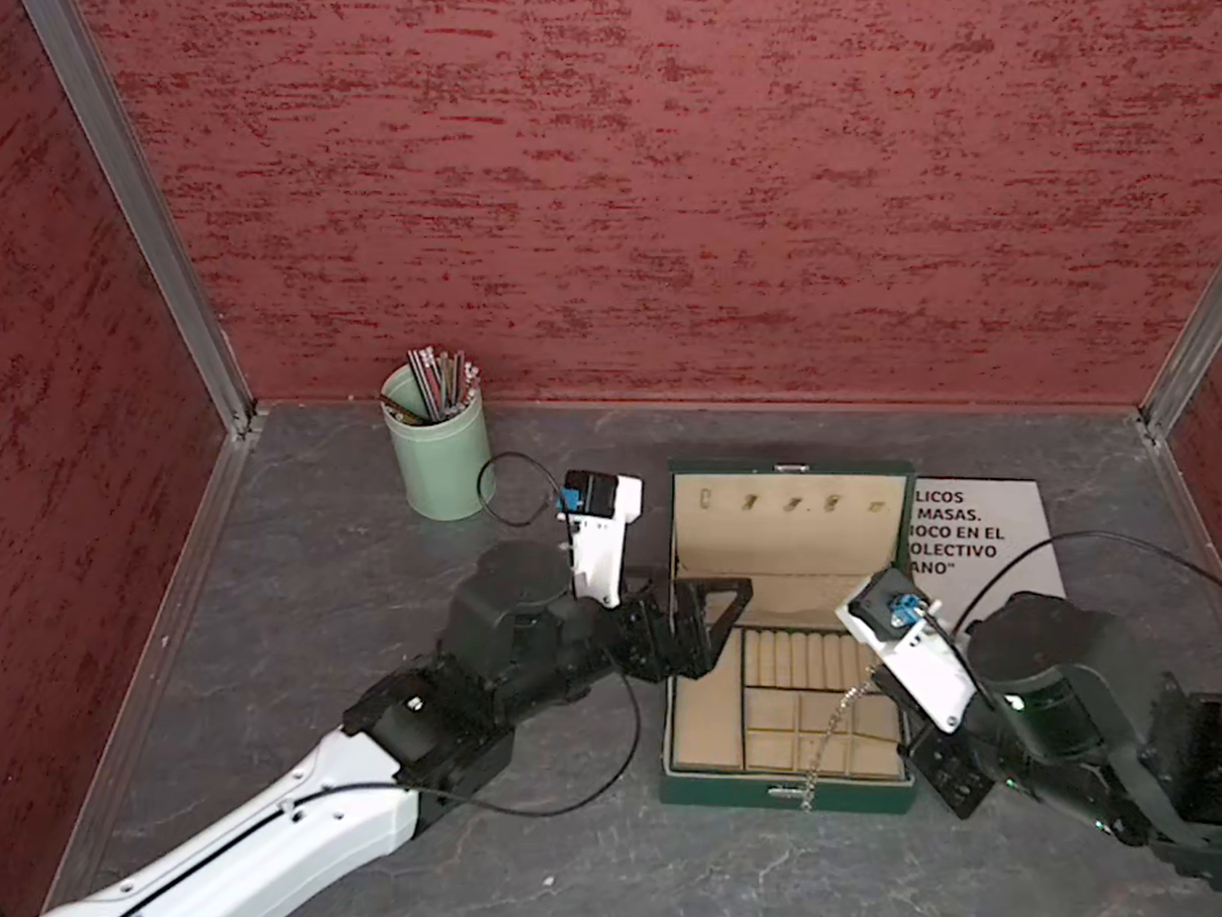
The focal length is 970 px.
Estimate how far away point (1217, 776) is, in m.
0.424
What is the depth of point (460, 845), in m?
0.882
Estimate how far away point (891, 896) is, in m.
0.858
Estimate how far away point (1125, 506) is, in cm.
115.2
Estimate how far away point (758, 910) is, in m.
0.849
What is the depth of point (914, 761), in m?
0.533
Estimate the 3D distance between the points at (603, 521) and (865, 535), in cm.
36.2
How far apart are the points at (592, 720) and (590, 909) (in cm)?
18.1
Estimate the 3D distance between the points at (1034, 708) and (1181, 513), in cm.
90.1
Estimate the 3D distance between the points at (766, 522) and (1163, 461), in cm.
64.9
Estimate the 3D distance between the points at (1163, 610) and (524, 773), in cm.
71.3
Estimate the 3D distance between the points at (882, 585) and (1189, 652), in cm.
66.9
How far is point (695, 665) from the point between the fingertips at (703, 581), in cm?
10.5
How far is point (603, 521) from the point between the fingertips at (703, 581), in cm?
11.8
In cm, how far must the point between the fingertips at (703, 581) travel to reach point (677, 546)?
19.6
